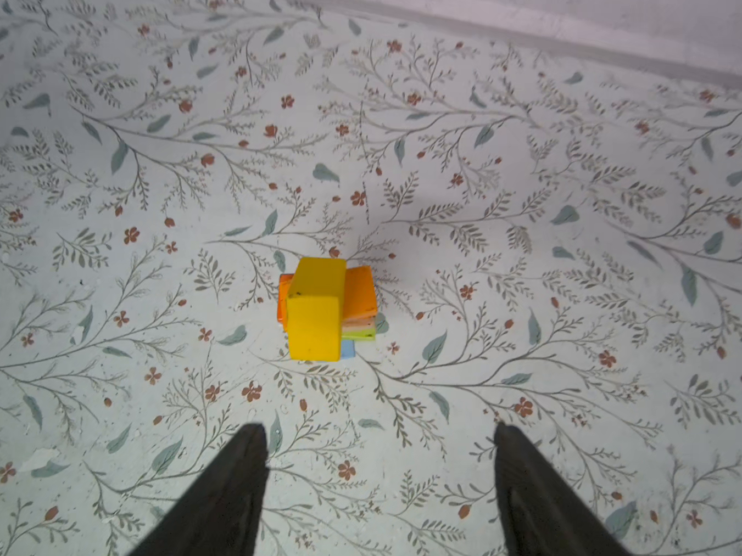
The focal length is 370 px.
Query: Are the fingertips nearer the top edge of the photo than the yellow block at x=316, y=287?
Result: nope
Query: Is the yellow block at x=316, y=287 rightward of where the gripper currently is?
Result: nope
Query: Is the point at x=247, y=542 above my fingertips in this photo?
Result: nope
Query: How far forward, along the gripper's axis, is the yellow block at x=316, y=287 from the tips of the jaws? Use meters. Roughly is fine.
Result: 0.11 meters
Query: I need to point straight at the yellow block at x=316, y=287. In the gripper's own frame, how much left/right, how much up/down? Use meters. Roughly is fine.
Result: 0.03 meters to the left, then 0.03 meters down
